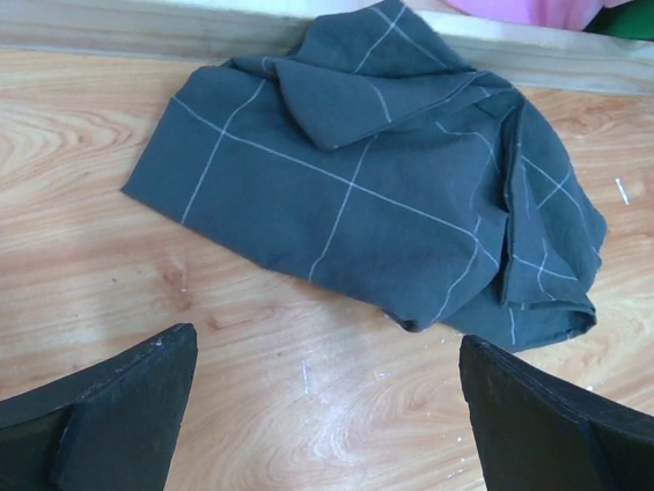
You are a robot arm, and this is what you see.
Q1. How far from the camera would you say the grey checked cloth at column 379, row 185 is? Round it.
A1. I'd estimate 0.28 meters.

Q2. How far left/right must the TCP travel to sit in line with the grey checked cloth? Round it.
A2. Roughly 0.03 meters right for the grey checked cloth.

